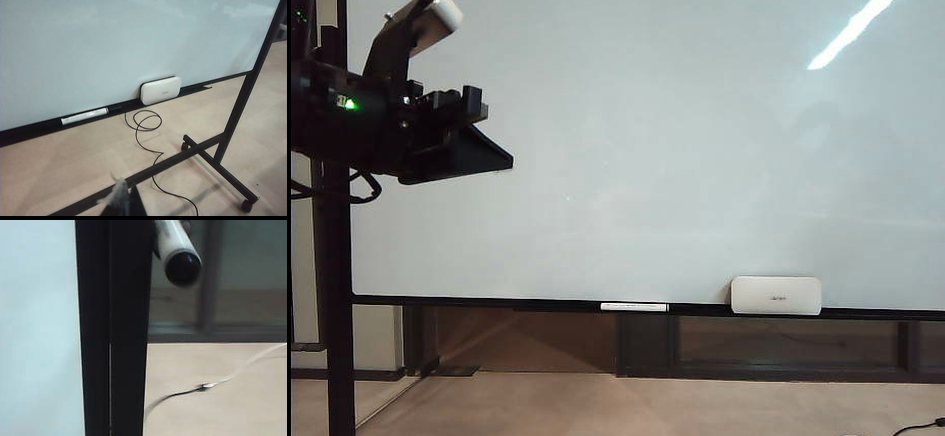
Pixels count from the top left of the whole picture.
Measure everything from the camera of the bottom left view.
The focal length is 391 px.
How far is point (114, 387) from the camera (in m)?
0.229
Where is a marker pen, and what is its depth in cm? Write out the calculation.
Pixel: (174, 241)
Edges: (153, 251), (187, 233)
Size in pixels = √((187 − 153)² + (251 − 233)²) = 38 px
Physical size ≈ 1.7 cm
Distance = focal length × physical size / size in pixels = 391 × 1.7 / 38 = 17.5 cm
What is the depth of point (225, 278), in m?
1.715
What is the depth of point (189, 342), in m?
1.950
